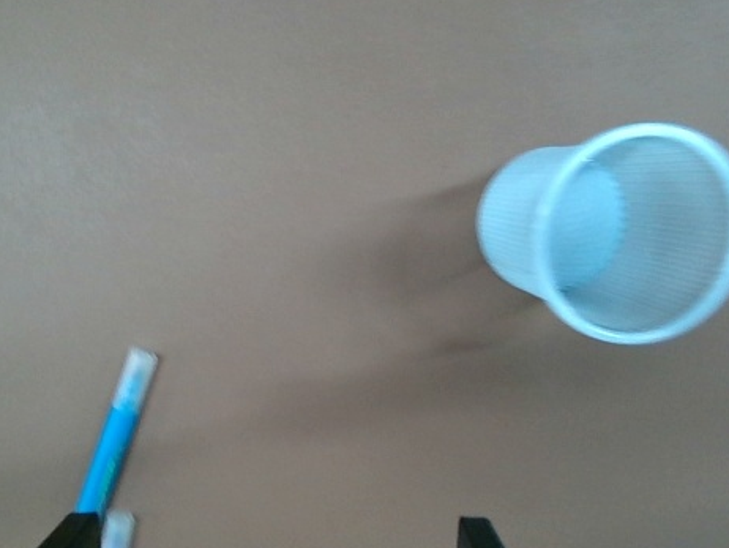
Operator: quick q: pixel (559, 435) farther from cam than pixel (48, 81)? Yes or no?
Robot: yes
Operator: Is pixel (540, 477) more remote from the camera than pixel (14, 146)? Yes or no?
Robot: yes
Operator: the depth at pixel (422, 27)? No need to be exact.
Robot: 33 centimetres
